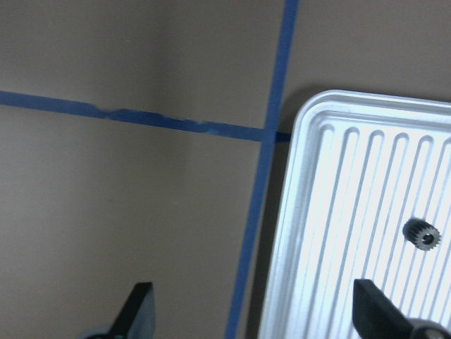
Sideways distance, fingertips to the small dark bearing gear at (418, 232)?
14.0 cm to the right.

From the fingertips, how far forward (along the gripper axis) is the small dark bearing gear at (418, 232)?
10.0 cm.

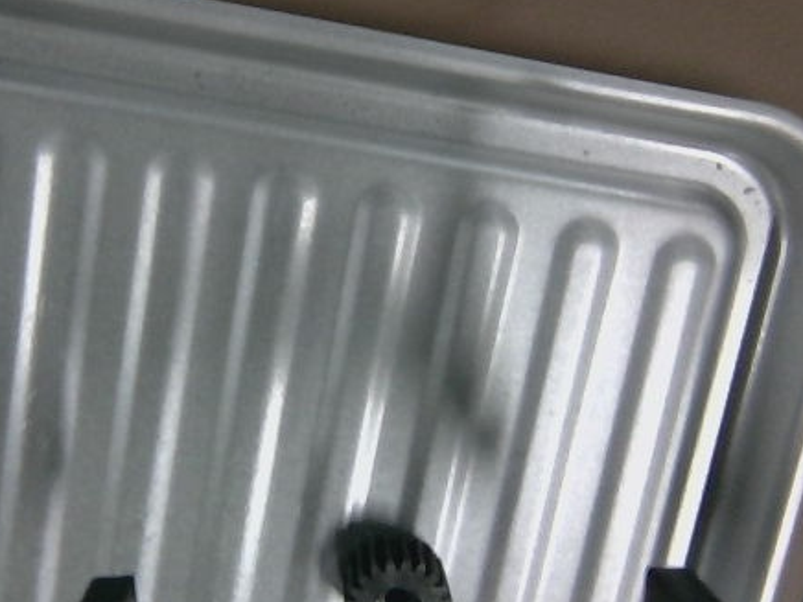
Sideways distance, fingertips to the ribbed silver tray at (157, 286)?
4.4 cm to the left.

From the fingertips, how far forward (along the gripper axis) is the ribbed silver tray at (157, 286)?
1.2 cm.

